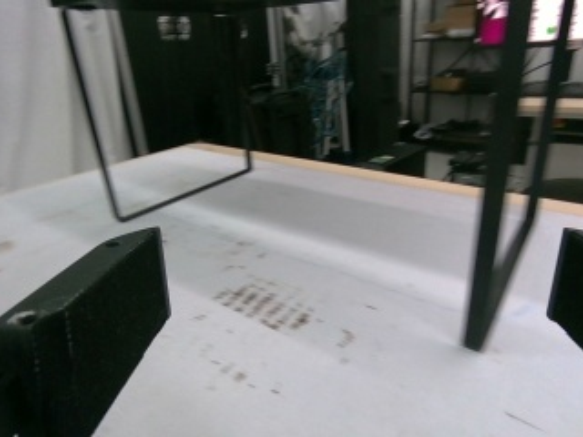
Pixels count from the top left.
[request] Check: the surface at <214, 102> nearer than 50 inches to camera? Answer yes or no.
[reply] No
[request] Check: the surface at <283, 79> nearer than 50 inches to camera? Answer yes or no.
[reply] No
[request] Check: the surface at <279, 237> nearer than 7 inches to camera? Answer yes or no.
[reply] No
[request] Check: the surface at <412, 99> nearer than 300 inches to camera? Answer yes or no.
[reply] Yes
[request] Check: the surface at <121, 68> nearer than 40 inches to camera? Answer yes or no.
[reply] No
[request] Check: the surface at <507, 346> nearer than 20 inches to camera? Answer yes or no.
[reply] Yes
